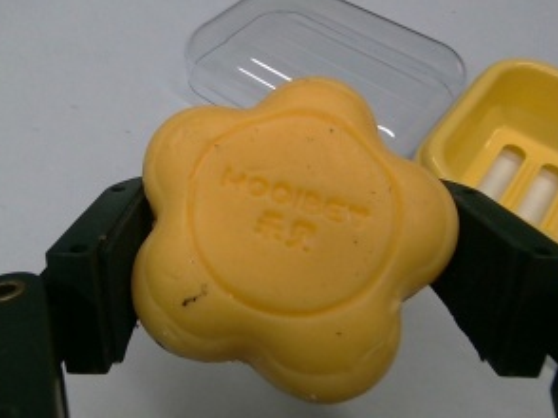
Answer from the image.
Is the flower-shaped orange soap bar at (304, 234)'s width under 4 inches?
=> Yes.
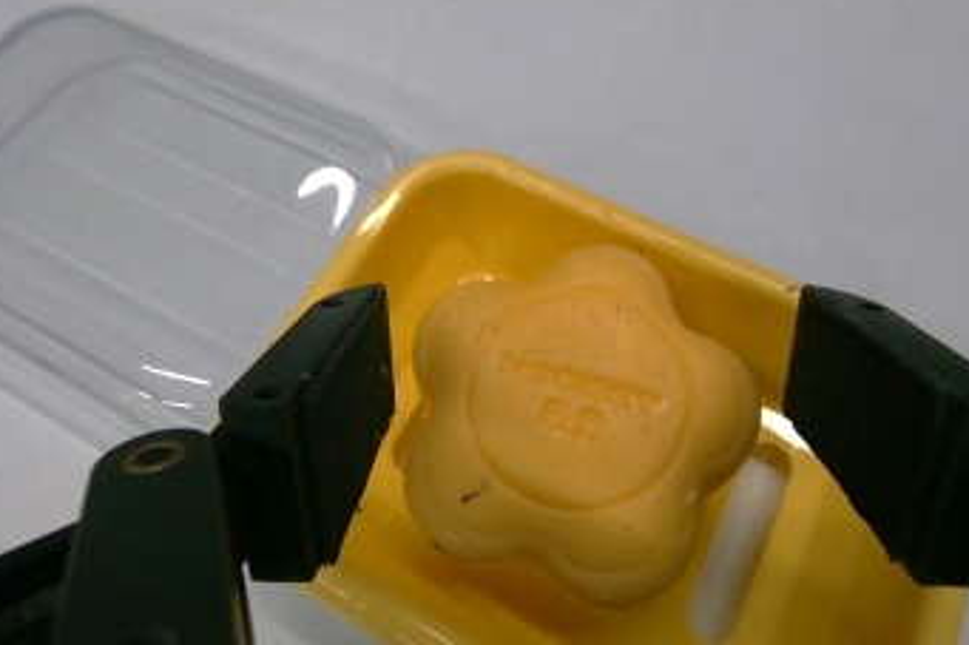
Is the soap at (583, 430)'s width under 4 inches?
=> Yes.
